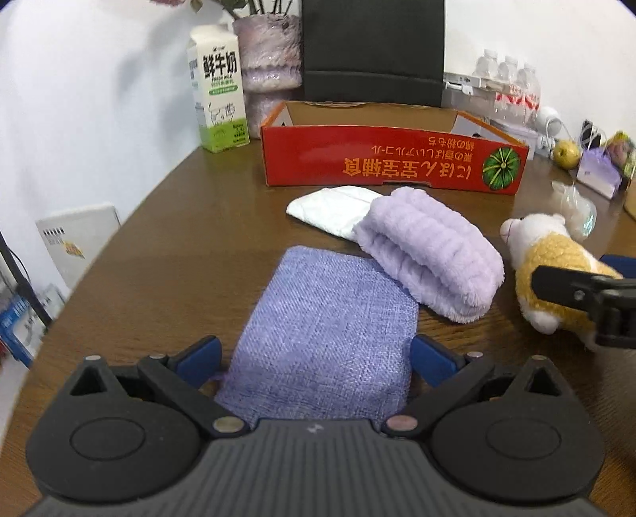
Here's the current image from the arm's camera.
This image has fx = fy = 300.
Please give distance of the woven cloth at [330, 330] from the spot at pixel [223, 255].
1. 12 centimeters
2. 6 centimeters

1.

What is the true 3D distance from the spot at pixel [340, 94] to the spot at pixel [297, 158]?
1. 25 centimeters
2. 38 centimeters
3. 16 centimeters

1.

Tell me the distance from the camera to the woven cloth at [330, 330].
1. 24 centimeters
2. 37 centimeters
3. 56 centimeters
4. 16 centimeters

4.

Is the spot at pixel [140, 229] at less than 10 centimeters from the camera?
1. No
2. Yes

1.

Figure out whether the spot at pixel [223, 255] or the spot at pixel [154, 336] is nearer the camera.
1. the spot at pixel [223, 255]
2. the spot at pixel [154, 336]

2.

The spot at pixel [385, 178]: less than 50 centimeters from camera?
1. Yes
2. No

1.

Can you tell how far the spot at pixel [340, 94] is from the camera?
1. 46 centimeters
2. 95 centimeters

1.

